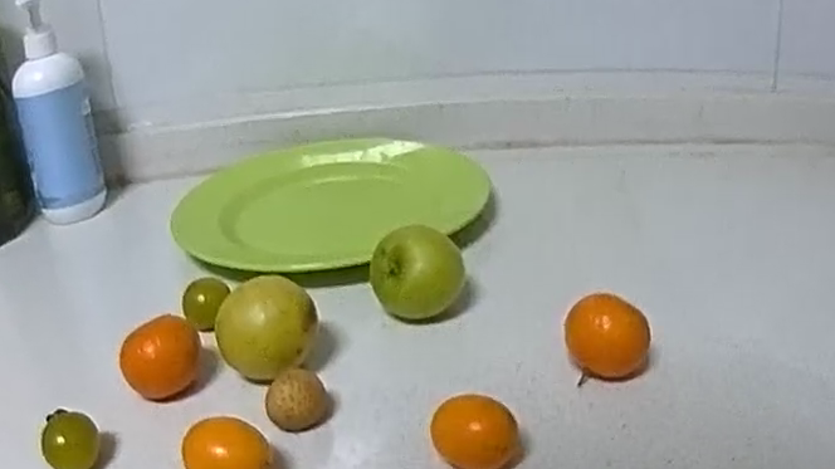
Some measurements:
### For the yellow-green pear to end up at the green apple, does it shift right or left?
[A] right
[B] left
A

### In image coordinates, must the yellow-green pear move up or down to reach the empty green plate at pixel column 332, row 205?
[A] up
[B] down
A

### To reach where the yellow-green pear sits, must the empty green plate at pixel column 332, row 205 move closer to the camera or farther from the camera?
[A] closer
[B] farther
A

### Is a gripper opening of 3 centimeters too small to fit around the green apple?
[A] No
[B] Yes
B

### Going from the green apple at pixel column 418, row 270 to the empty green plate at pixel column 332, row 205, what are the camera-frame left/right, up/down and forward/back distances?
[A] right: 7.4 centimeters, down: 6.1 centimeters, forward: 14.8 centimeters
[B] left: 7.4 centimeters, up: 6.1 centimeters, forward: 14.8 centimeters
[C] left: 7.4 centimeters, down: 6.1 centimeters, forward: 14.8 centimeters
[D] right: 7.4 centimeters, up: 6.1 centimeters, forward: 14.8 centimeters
B

